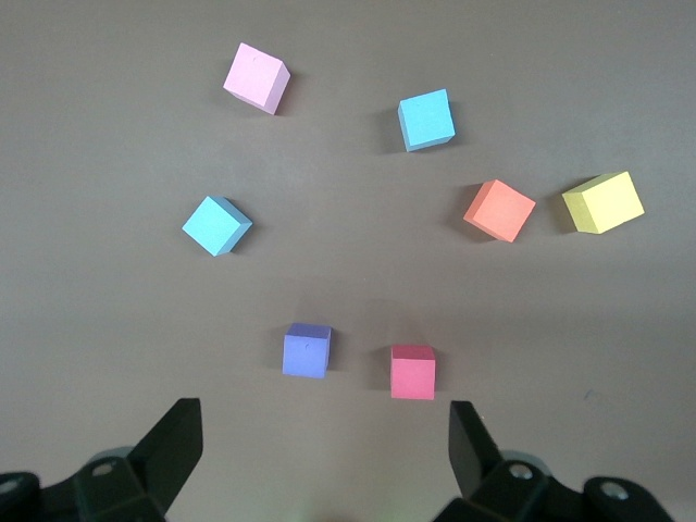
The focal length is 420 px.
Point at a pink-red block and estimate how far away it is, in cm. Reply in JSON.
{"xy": [411, 361], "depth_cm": 58.9}
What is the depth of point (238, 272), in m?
0.648
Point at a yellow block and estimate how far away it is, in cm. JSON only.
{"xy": [605, 201], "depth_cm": 54.4}
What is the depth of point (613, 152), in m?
0.594
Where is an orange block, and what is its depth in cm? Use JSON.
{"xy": [498, 211], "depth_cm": 55.6}
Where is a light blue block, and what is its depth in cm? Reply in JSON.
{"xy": [215, 225], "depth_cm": 57.9}
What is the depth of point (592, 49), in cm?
57.6
